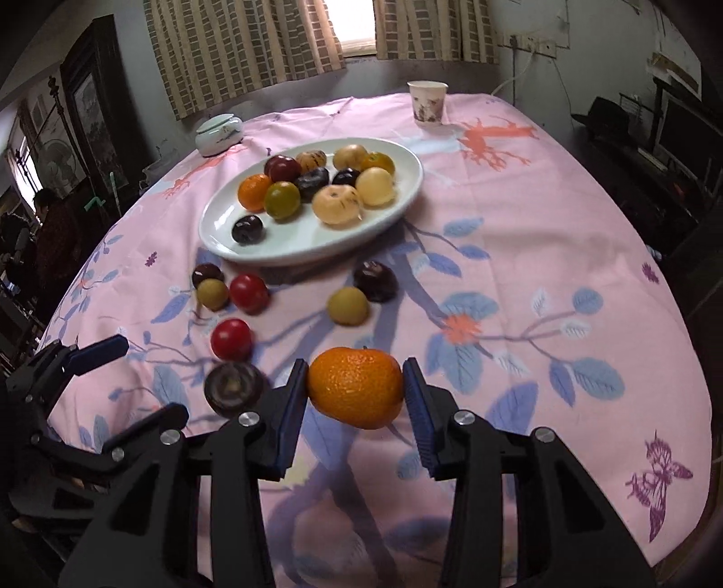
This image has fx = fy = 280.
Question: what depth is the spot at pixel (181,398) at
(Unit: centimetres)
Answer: Maybe 17.1 cm.

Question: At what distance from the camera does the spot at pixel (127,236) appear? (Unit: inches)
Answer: That's 15.2 in.

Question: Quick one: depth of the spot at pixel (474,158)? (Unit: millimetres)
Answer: Around 319 mm.

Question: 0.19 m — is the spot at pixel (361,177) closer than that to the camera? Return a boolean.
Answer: false

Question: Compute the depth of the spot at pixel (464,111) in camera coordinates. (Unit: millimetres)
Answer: It's roughly 462 mm from the lens.

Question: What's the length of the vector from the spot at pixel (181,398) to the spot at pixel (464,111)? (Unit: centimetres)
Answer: I'd say 65.7 cm.

